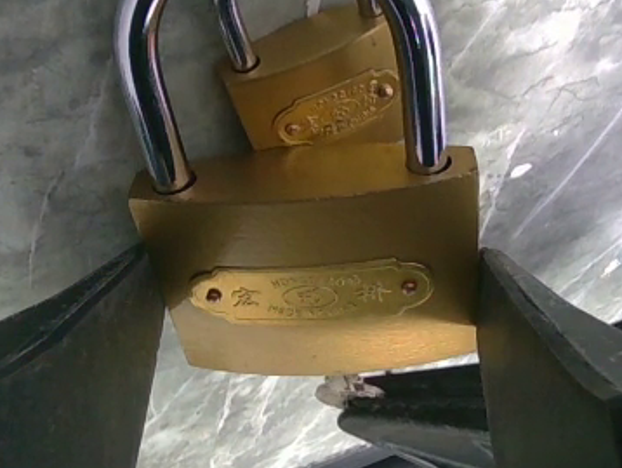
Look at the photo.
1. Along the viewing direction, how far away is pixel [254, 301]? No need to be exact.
14 centimetres.
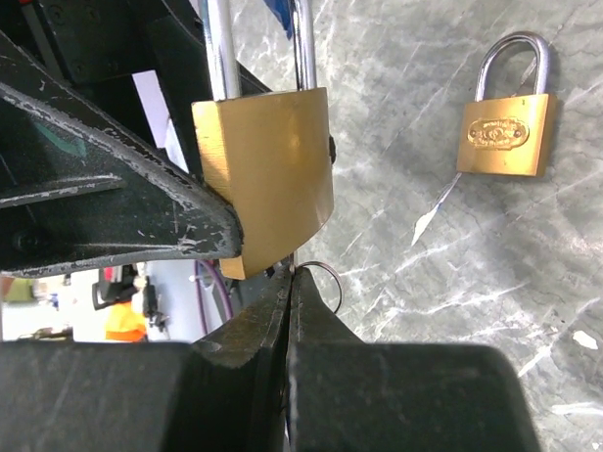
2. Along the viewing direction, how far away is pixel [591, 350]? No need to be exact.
14 centimetres.
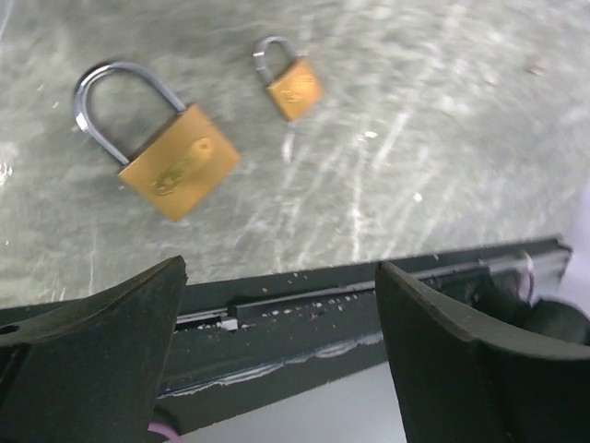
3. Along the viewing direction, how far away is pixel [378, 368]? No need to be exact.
48 centimetres.
